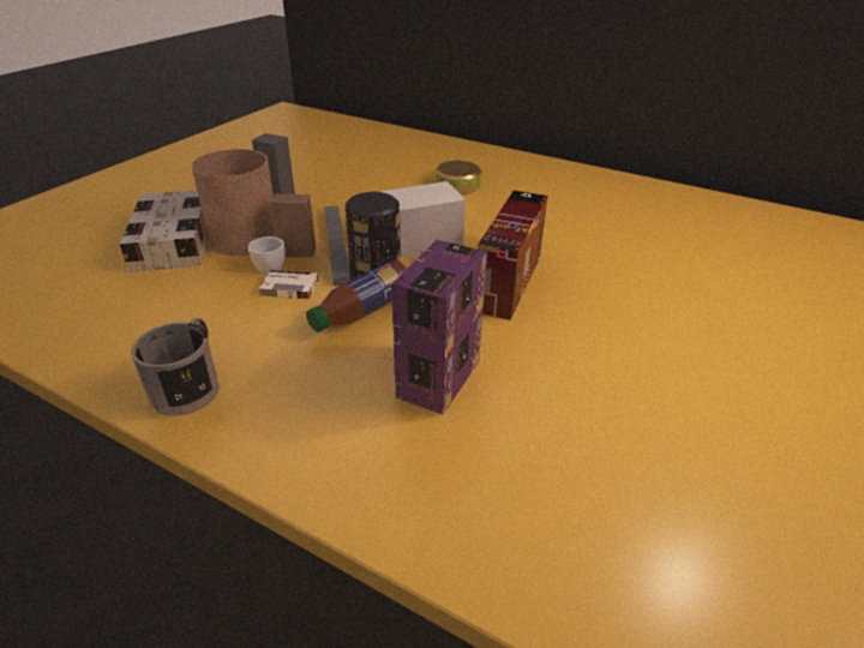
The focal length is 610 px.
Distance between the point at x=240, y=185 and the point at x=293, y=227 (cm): 9
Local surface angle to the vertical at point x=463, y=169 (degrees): 90
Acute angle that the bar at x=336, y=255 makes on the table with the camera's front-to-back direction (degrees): 11
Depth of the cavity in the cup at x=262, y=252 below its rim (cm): 3
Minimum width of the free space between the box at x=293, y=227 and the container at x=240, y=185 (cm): 2
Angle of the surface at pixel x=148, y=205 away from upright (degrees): 90
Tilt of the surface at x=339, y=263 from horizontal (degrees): 0
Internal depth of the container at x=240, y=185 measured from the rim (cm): 12
